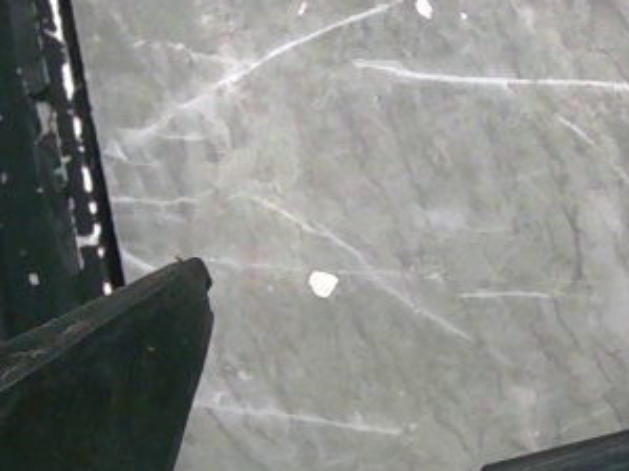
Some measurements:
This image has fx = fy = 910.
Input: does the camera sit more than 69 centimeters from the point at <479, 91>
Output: no
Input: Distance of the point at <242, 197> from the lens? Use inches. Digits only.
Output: 14
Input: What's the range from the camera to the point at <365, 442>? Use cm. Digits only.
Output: 32
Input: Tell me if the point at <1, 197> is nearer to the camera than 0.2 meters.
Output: no
